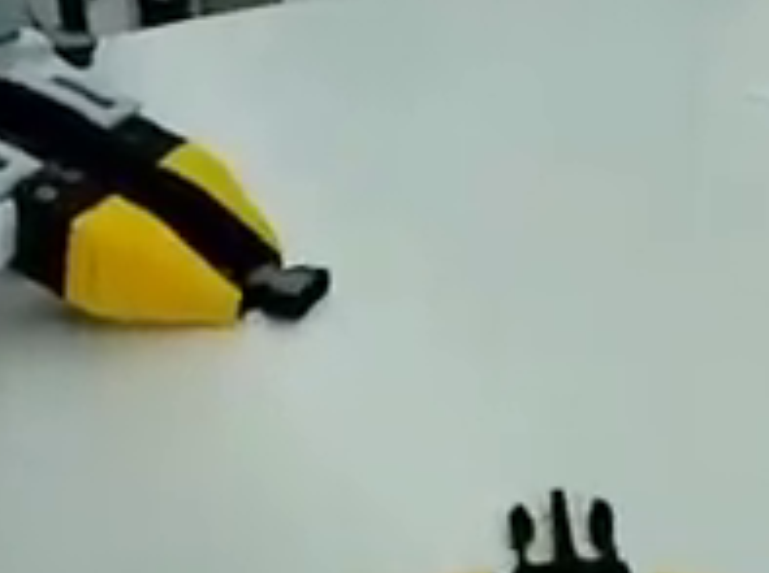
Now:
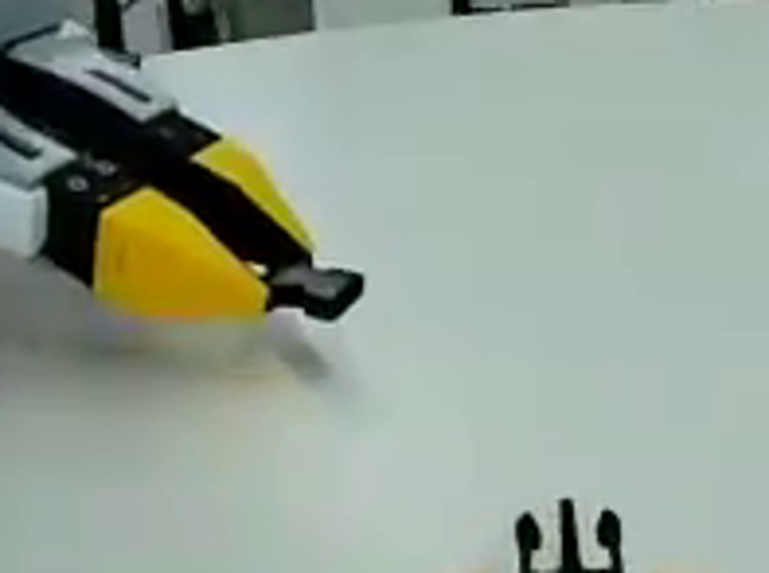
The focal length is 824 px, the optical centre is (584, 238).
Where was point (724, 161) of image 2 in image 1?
[699, 121]
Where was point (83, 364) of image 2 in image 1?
[56, 351]
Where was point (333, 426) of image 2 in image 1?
[307, 401]
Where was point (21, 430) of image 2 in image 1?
out of view
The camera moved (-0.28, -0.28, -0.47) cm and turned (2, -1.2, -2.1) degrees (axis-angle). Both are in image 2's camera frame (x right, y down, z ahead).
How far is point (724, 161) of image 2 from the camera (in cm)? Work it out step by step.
In image 1: (699, 121)
Lens distortion: small
With the camera's turn undone = (699, 121) rotated by (-2, 1.2, 2.1) degrees = (720, 154)
Shift in y = 154 - 161 = -7 px, too small to triangulate
Depth by eye ≈ 37.6 cm
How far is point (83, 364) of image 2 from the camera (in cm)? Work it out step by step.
In image 1: (56, 351)
Lens distortion: too large to triangulate
Depth by eye ≈ 21.4 cm
